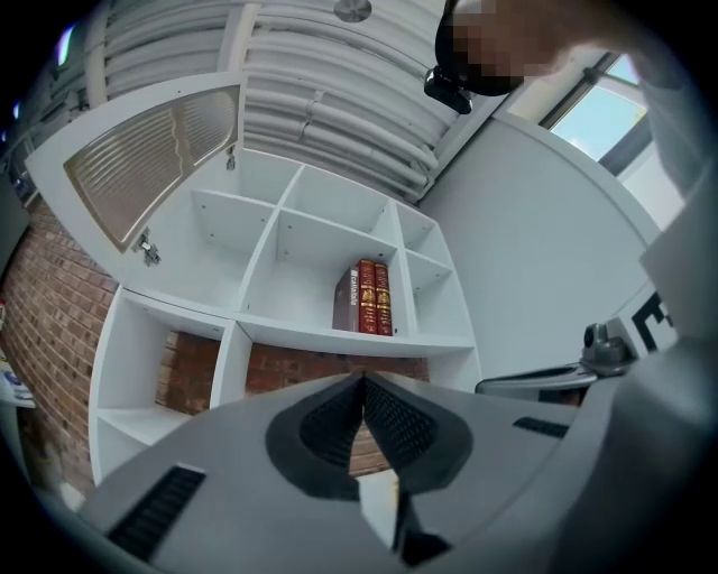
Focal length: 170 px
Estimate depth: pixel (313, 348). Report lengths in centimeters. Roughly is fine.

About 47 cm.

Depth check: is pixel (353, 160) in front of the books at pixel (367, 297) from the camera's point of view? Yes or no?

No.

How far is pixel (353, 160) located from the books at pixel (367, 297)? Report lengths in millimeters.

About 1153 mm.

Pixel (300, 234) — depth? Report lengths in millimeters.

About 501 mm.

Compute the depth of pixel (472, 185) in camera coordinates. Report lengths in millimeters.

About 971 mm.

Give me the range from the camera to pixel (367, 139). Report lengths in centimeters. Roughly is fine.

About 96 cm.

